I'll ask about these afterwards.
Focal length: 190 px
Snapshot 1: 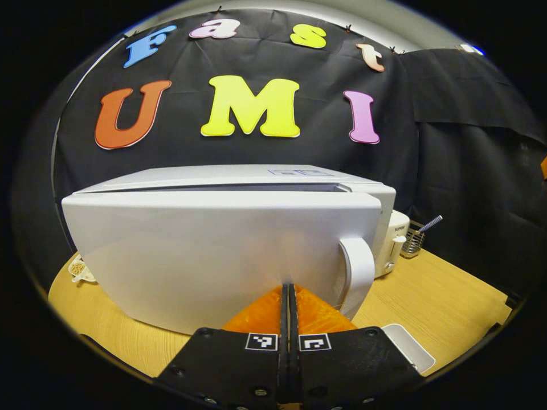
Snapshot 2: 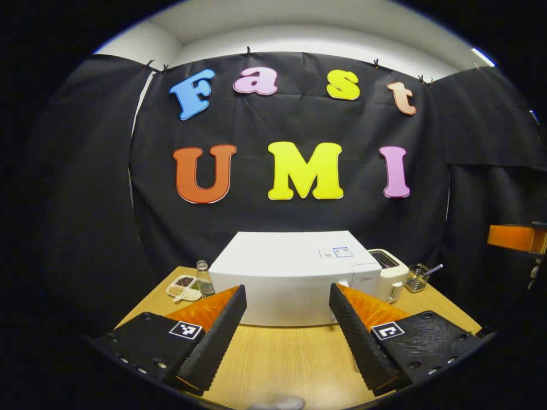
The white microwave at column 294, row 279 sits 373 millimetres from the camera.
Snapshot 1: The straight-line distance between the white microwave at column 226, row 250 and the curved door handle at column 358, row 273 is 95 millimetres.
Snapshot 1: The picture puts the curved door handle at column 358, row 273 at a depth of 110 millimetres.
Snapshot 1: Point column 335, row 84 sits 619 millimetres from the camera.
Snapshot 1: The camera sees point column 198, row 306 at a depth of 134 millimetres.
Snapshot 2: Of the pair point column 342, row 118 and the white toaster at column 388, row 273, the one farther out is point column 342, row 118.
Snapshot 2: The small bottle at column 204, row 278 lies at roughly 473 millimetres from the camera.
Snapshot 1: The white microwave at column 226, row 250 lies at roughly 121 millimetres from the camera.
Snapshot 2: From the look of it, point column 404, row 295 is 486 millimetres from the camera.
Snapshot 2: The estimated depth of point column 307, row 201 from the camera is 850 millimetres.
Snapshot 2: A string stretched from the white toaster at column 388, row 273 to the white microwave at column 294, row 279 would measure 320 millimetres.
